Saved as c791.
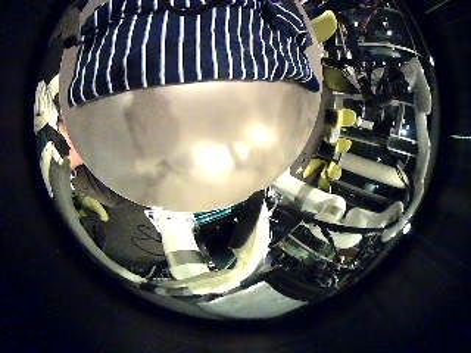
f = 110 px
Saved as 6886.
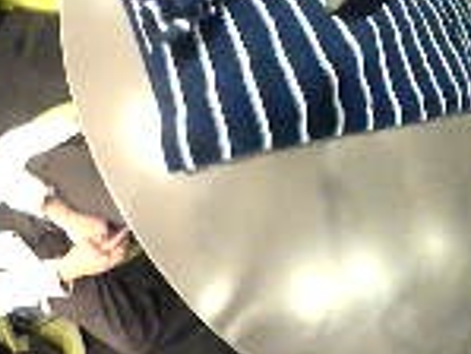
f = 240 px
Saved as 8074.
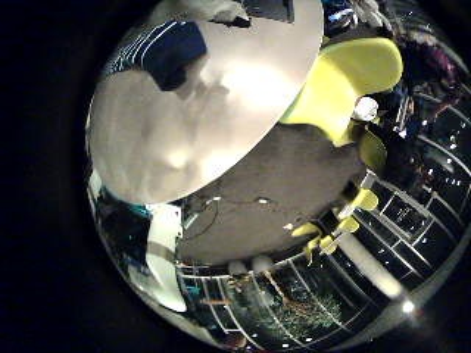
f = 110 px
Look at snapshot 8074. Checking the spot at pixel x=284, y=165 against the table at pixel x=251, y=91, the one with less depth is the table at pixel x=251, y=91.
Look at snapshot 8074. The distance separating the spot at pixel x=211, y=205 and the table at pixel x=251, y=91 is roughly 1285 millimetres.
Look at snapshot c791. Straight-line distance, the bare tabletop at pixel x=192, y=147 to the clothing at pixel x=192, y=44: 178 millimetres.
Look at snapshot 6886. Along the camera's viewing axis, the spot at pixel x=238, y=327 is 204 millimetres out.
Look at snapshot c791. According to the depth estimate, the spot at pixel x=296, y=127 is 360 millimetres from the camera.
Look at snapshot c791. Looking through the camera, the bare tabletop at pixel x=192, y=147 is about 190 millimetres away.
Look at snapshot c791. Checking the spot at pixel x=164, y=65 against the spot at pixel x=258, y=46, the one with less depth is the spot at pixel x=164, y=65.
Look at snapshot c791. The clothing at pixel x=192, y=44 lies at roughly 154 millimetres from the camera.
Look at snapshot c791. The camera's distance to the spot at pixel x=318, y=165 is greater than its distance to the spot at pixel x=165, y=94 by 1973 millimetres.
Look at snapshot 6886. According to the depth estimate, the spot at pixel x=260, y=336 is 204 millimetres from the camera.
